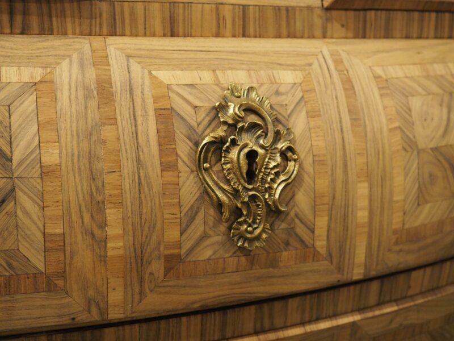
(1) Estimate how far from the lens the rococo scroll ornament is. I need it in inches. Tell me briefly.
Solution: From the viewpoint of this photo, the rococo scroll ornament is 22 inches away.
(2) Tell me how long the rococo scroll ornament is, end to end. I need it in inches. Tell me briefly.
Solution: In real life, the rococo scroll ornament is about 4 inches long.
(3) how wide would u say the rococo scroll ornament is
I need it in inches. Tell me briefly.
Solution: The span of the rococo scroll ornament from edge to edge is 3 inches.
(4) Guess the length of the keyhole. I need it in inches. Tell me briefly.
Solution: End to end, the keyhole spans about 1 inch.
